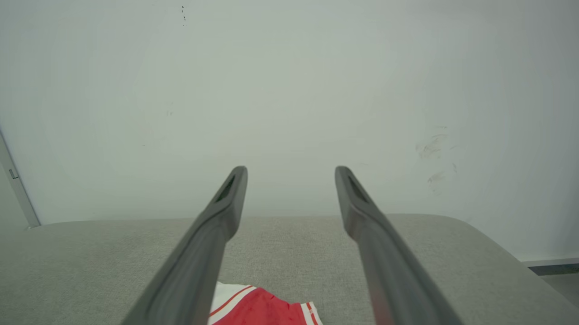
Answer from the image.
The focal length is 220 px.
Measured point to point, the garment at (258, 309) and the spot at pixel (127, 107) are 67.6 centimetres apart.
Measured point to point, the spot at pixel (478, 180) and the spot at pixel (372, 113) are 36.8 centimetres apart.
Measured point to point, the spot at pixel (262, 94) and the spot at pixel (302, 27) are 19.6 centimetres apart.
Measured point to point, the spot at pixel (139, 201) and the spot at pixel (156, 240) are 36.2 centimetres apart.
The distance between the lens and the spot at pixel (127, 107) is 64.5 centimetres.
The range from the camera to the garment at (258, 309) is 26.1 centimetres.
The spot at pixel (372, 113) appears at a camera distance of 59.5 centimetres.
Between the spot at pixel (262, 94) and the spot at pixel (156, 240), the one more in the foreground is the spot at pixel (156, 240).
